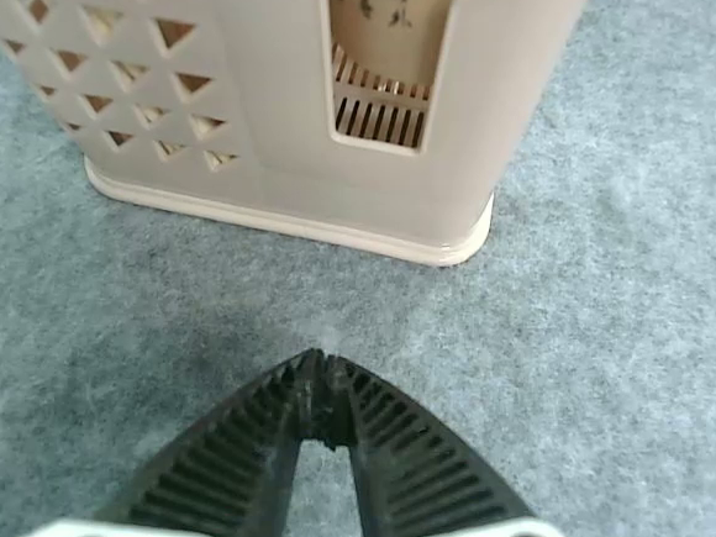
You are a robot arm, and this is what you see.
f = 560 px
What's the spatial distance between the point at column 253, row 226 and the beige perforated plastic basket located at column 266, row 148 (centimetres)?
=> 4.3 cm
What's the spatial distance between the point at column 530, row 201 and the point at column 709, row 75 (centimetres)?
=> 10.4 cm
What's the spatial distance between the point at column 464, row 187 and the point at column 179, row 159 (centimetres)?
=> 8.5 cm
